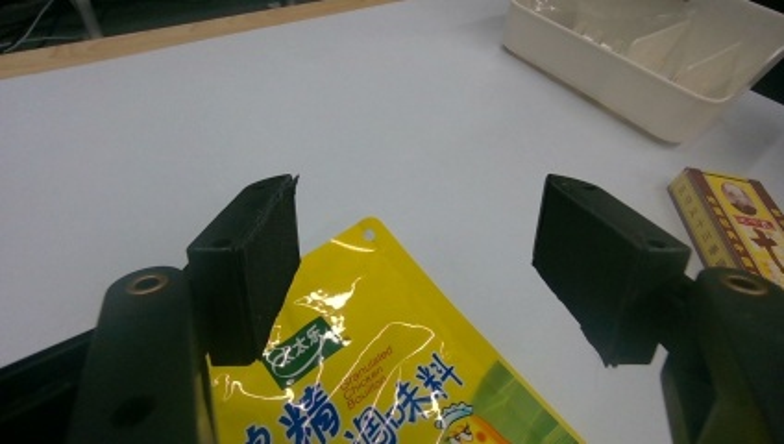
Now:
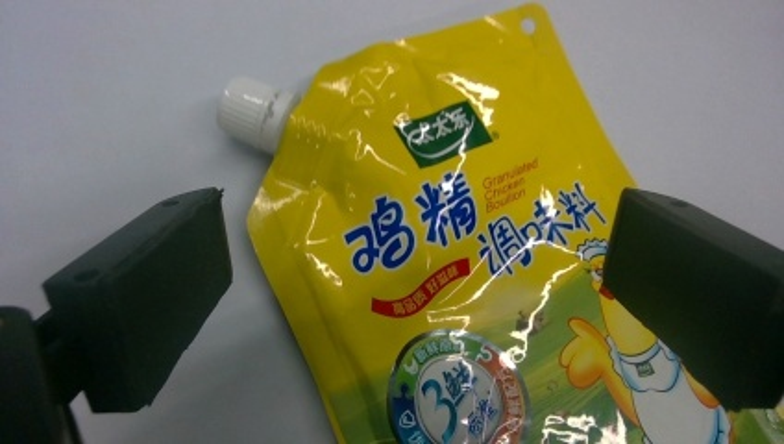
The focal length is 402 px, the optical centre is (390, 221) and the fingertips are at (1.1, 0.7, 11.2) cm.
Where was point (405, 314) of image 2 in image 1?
out of view
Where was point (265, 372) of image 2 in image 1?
out of view
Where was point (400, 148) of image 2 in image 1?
[265, 376]
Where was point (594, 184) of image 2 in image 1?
[450, 349]
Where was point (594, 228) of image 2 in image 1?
[452, 393]
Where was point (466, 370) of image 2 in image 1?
out of view
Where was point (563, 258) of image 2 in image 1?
[425, 432]
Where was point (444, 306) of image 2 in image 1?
out of view
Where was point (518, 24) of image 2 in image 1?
[361, 236]
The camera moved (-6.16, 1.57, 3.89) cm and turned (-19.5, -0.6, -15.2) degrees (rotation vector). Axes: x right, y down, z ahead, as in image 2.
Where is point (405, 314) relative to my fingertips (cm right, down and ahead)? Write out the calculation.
Same point in image 1: out of view, so can't triangulate
Depth by eye: about 12.4 cm
Right of the camera = (x - centre x) * depth / focal length = (405 - 390) * 12.4 / 402 = 0.5 cm
Down from the camera = (y - centre y) * depth / focal length = (314 - 221) * 12.4 / 402 = 2.9 cm
From the fingertips = (right, down, depth) - fingertips = (0.5, 2.9, 12.4) - (1.1, 0.7, 11.2) = (-0.6, 2.2, 1.2) cm
Between the fingers? no
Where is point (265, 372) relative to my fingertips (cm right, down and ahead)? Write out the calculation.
Same point in image 1: out of view, so can't triangulate
Depth by eye: about 11.8 cm
Right of the camera = (x - centre x) * depth / focal length = (265 - 390) * 11.8 / 402 = -3.7 cm
Down from the camera = (y - centre y) * depth / focal length = (372 - 221) * 11.8 / 402 = 4.4 cm
From the fingertips = (right, down, depth) - fingertips = (-3.7, 4.4, 11.8) - (1.1, 0.7, 11.2) = (-4.8, 3.7, 0.6) cm
Between the fingers? no
